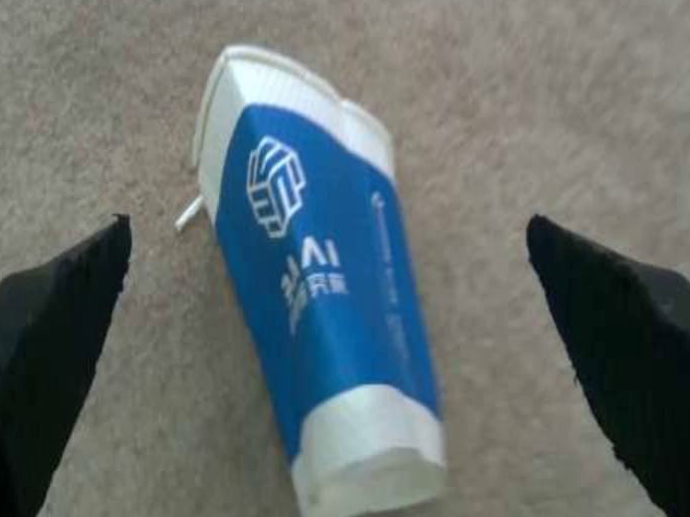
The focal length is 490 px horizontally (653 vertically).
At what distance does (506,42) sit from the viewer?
0.233m

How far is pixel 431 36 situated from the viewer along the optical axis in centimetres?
23.0

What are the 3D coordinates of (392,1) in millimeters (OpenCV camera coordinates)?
(22, -94, 236)

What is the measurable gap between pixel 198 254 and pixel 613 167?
0.562 feet

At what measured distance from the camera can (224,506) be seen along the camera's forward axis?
14.5 cm

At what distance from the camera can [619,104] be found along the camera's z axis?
8.86 inches

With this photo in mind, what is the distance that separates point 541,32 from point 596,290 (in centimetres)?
16.3

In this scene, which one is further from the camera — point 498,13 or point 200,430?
point 498,13

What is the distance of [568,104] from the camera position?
0.727 feet

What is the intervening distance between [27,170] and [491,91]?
198 mm

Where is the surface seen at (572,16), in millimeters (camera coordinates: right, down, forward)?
(109, -88, 244)

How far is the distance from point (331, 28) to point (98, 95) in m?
0.108

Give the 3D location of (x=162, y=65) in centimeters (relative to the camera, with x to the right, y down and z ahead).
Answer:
(-8.2, -6.5, 20.7)

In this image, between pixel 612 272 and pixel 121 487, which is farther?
pixel 121 487

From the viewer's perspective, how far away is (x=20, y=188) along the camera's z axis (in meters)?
0.177

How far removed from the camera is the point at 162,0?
8.78 inches

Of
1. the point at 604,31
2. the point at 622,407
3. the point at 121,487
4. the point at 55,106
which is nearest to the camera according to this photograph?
the point at 622,407

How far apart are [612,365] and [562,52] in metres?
0.166

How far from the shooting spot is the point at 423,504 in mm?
155

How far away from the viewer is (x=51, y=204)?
17.6cm

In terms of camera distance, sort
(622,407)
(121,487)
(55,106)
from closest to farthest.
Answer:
(622,407) → (121,487) → (55,106)

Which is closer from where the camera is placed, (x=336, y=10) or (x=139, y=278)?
(x=139, y=278)

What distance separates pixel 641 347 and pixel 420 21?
6.73 inches
